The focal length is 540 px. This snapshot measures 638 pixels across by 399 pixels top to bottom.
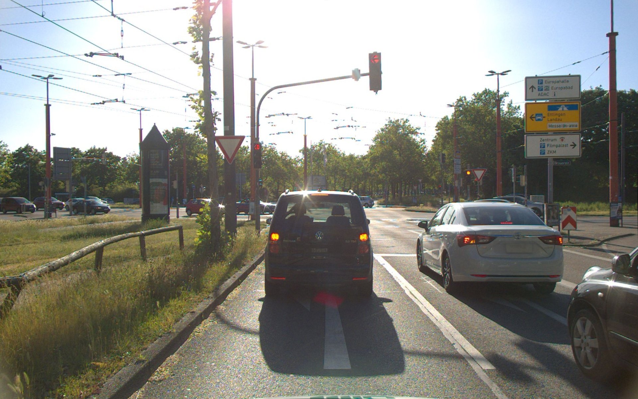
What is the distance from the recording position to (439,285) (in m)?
9.46

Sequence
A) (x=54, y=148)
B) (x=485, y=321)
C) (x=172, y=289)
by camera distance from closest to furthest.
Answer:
(x=485, y=321) < (x=172, y=289) < (x=54, y=148)

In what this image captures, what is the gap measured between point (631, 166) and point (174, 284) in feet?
229

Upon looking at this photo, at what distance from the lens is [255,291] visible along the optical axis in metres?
8.38

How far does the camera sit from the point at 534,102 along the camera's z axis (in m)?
22.4

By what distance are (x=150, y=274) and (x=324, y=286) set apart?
8.81 feet

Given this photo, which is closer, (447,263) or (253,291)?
(253,291)

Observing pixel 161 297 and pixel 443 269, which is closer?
pixel 161 297

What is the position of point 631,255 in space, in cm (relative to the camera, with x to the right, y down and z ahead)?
(236, 43, 413)

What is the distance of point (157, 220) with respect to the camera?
86.5 ft

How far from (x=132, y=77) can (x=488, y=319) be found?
19020 mm

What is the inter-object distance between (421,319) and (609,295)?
2764mm

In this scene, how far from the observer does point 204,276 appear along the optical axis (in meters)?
9.07

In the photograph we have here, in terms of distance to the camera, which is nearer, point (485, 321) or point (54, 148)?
point (485, 321)

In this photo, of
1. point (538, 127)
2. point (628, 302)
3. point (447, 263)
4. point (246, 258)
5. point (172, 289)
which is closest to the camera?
point (628, 302)

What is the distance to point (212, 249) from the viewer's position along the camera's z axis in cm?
1179

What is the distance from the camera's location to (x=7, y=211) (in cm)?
6314

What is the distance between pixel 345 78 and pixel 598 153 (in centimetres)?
5595

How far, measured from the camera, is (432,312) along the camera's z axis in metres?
7.27

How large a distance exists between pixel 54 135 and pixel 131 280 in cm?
4862

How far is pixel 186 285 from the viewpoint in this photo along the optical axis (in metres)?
8.12

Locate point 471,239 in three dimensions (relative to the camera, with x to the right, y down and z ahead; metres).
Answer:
(2.29, 0.63, 8.33)

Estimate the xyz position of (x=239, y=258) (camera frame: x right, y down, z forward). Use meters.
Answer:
(-1.91, 1.32, 12.04)
